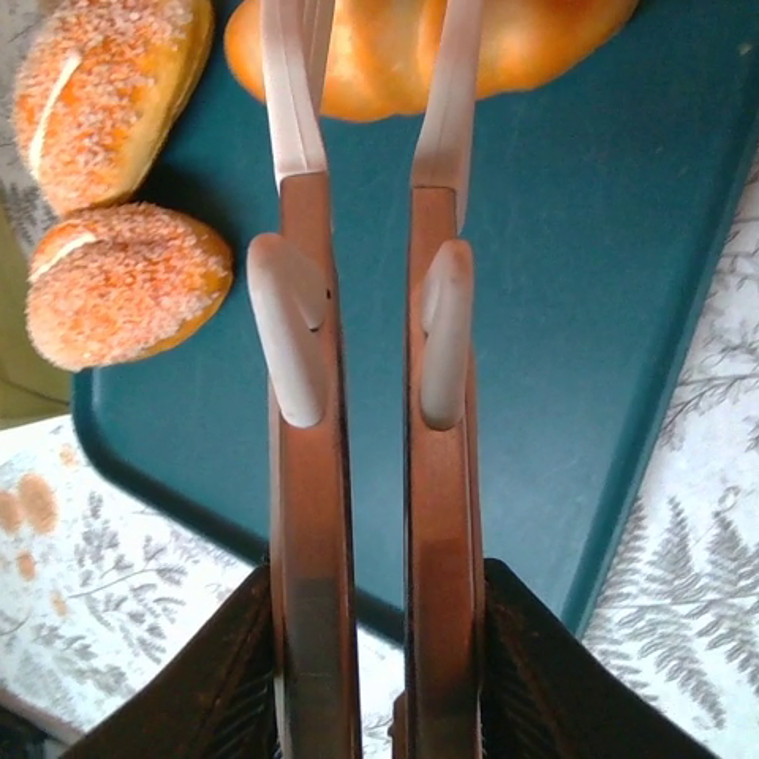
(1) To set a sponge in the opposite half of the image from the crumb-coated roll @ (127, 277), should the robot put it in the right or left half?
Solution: Right
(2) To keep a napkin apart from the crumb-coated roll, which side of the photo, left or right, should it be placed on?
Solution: Right
